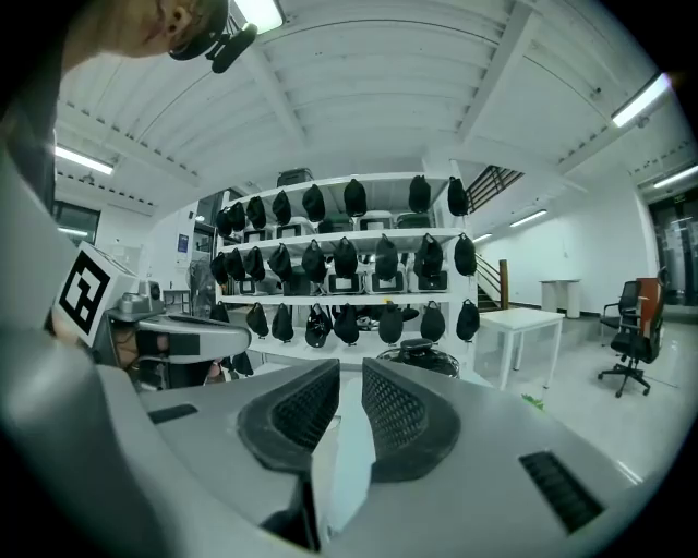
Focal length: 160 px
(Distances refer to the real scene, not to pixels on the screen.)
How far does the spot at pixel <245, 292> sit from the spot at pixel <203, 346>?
roughly 1.45 m
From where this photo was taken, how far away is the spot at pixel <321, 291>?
roughly 1.27 m
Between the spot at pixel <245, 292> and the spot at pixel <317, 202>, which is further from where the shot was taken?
the spot at pixel <245, 292>
